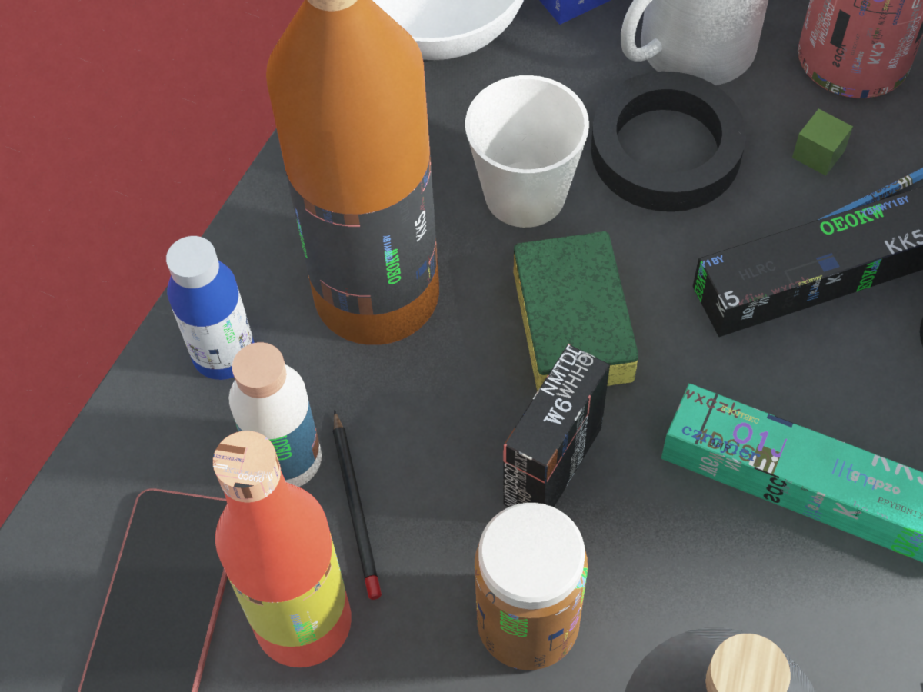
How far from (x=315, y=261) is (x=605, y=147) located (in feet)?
0.803

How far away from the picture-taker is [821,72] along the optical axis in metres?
1.065

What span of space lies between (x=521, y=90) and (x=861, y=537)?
1.235ft

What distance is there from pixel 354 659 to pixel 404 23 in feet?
1.663

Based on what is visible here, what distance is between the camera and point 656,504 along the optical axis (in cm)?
91.7

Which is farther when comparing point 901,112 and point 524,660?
point 901,112

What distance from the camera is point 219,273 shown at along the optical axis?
893 millimetres

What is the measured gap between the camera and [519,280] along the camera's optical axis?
972 millimetres

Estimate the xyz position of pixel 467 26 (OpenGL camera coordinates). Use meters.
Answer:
(0.004, 0.248, -1.116)

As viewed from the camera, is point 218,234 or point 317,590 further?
point 218,234

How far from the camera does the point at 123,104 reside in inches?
75.77

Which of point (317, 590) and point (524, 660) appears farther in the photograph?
point (524, 660)

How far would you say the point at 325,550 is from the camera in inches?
30.10

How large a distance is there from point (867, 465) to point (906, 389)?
9.3cm

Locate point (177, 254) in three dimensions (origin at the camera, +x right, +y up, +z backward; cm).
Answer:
(-17.4, 5.6, -87.9)

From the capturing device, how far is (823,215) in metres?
1.025

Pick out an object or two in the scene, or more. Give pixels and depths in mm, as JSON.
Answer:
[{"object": "box", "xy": [555, 430], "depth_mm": 847}]

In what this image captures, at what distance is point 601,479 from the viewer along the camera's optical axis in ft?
3.041
